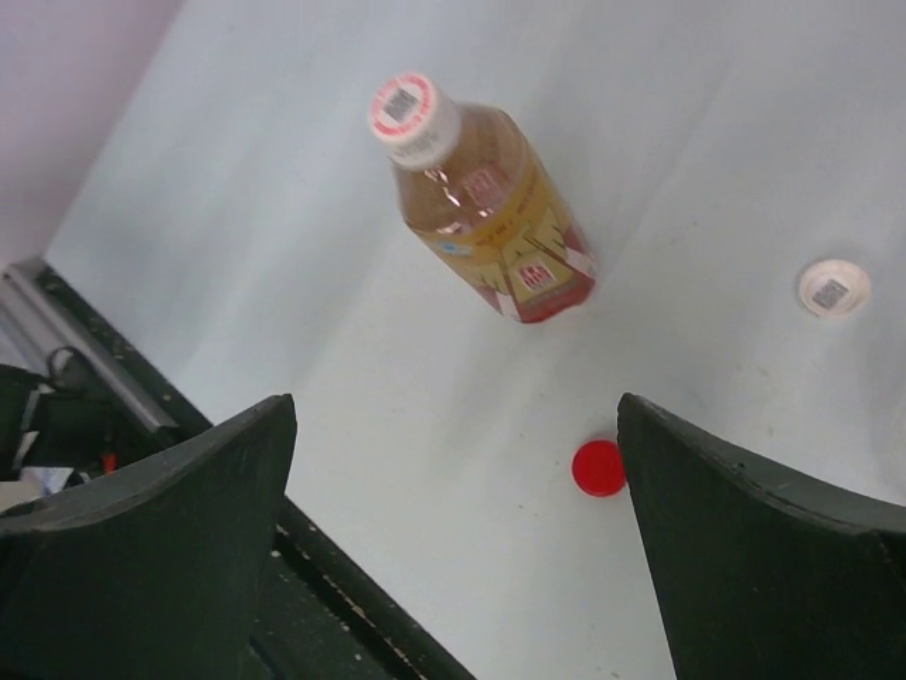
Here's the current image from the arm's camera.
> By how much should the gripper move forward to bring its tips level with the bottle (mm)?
106 mm forward.
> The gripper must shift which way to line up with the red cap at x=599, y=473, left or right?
It's right for the red cap at x=599, y=473.
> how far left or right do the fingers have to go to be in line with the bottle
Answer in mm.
About 9 mm right, I think.
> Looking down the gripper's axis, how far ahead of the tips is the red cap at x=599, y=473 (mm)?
Close to 59 mm.
